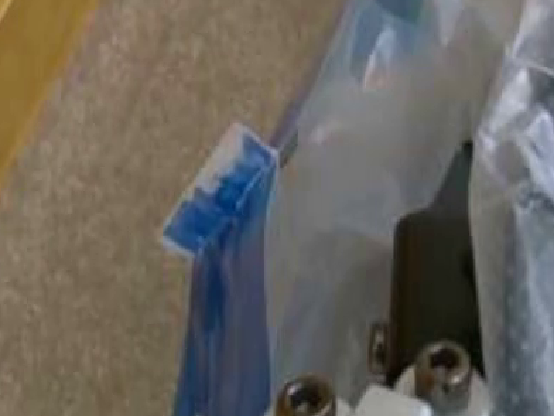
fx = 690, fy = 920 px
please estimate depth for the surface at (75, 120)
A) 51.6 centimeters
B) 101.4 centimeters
A) 51.6 centimeters
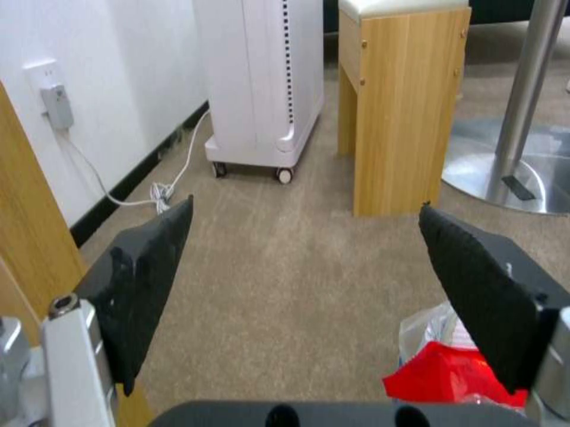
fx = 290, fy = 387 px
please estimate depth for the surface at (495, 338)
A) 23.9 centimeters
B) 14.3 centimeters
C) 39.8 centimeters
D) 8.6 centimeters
D) 8.6 centimeters
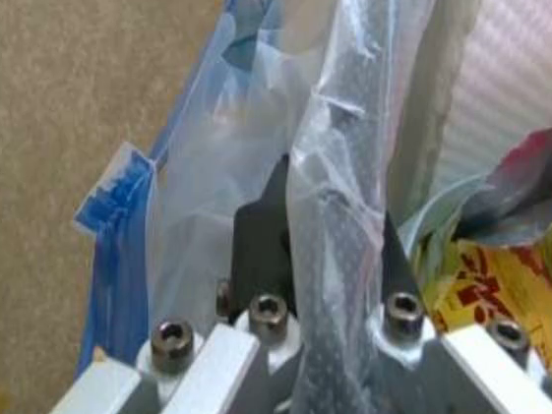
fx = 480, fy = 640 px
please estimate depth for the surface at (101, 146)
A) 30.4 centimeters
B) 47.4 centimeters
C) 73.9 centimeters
B) 47.4 centimeters
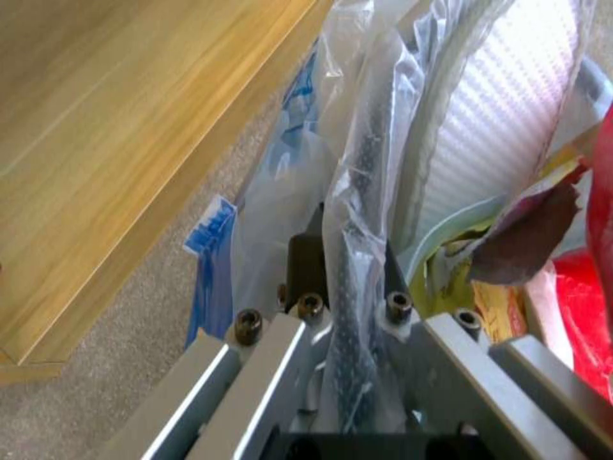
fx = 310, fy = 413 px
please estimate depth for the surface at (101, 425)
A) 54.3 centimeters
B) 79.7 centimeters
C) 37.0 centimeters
C) 37.0 centimeters
